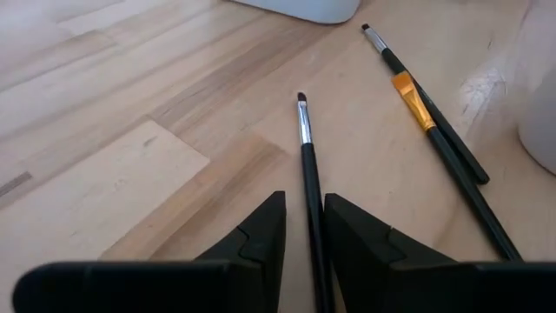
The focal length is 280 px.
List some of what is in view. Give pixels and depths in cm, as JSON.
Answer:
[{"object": "thin black-handled brush", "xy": [306, 165], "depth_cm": 9.7}]

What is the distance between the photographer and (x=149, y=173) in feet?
0.31

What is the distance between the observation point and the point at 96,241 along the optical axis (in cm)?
8.1

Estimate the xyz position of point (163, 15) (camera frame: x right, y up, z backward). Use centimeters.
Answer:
(-6.2, 7.7, -14.9)

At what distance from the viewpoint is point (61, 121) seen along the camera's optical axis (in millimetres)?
105

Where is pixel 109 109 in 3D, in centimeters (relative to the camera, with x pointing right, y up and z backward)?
(-6.7, 2.0, -11.0)

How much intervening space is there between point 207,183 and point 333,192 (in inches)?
1.65

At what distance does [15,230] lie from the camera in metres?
0.08

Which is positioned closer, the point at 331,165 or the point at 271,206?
the point at 271,206

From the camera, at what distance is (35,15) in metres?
0.14

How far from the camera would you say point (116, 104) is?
0.11 metres

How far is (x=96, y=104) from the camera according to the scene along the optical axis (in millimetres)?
111

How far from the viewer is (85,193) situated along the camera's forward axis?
0.09m

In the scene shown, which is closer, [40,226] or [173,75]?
[40,226]

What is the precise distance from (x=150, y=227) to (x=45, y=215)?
0.03 m

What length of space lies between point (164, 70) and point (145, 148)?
4.2 centimetres

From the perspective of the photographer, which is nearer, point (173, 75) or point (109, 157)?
point (109, 157)
